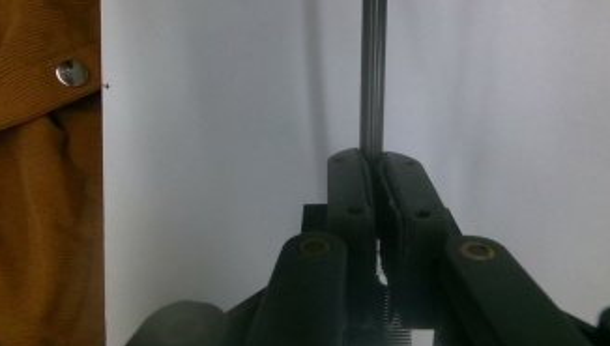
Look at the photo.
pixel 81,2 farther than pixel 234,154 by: 2.3 in.
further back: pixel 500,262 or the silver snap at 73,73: The silver snap at 73,73.
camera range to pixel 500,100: 6.1 in.
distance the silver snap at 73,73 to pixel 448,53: 7.3 in.
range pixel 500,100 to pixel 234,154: 4.3 in.
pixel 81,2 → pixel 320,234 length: 8.7 in.
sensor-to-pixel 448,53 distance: 6.2 in.
